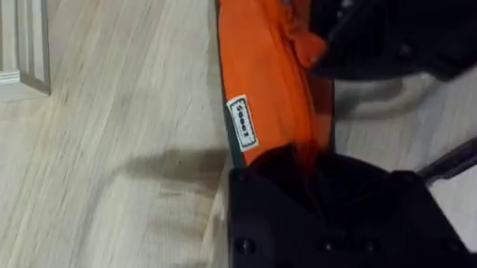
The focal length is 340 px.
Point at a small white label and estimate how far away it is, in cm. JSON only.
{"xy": [237, 105], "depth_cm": 21.2}
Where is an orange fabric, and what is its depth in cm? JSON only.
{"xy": [270, 46], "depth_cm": 18.4}
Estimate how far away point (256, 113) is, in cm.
20.2
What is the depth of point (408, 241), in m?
0.127
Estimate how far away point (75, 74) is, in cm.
29.2
